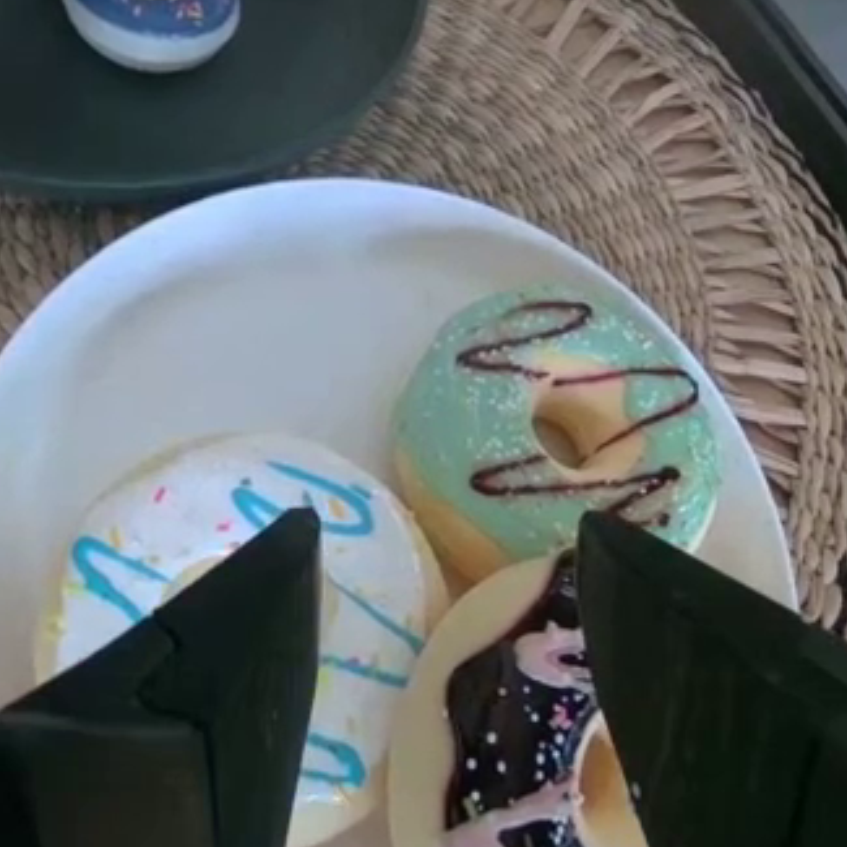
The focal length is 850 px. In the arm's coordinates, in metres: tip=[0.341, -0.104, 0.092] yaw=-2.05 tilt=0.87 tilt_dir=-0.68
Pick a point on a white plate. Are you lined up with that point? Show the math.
White plate: pixel (188, 324)
Where the gripper would land if lowered straight down: (355, 668)
Error right in the picture ≈ -0.039 m
Error up in the picture ≈ 0.087 m
Picture right, in the arm's axes = (cos(yaw), sin(yaw)) = (cos(-2.05), sin(-2.05)) = (-0.461, -0.887)
Picture up, in the arm's axes = (-sin(yaw), cos(yaw)) = (0.887, -0.461)
Move = error right · picture right + error up · picture up = -0.039 · (-0.461, -0.887) + 0.087 · (0.887, -0.461) = (0.095, -0.006) m
Goal = tip + move = (0.341, -0.104) + (0.095, -0.006) = (0.436, -0.110) m
Distance to move = √(0.095² + (-0.006)²) = 0.095 m
Lined up (within 0.02 m)? 0.095 ≥ 0.02, so no
